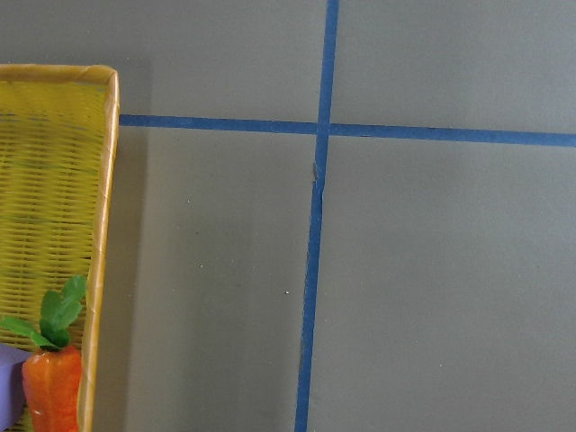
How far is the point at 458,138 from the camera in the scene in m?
0.34

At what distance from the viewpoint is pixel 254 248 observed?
14.08 inches

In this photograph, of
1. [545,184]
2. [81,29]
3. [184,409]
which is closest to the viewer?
[545,184]

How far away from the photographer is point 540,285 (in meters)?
0.33

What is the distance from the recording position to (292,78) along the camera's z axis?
360 millimetres

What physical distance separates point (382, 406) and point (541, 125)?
264mm

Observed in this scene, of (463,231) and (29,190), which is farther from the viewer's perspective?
(29,190)

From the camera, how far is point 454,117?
0.34 meters

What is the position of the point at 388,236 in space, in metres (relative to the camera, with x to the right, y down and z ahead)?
(0.083, 0.018, 0.347)

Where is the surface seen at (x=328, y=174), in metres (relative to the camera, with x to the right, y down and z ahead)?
(0.034, -0.035, 0.354)

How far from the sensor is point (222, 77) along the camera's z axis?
14.42 inches

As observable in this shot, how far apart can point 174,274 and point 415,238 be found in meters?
0.21

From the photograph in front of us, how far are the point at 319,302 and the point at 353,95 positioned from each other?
0.585ft

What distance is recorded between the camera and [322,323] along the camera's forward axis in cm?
35.0

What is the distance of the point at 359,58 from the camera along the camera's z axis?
355 mm

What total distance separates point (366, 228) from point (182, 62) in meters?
0.22

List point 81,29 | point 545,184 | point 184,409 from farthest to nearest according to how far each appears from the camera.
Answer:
point 81,29
point 184,409
point 545,184

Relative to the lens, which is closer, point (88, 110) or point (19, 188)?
point (88, 110)

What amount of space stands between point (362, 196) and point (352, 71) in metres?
0.11

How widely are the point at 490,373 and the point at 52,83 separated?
41.3cm

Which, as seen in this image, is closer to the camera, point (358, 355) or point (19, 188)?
point (358, 355)

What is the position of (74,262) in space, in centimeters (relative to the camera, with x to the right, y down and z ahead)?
(-18.8, 4.2, 36.5)

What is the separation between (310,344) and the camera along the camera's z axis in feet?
1.15
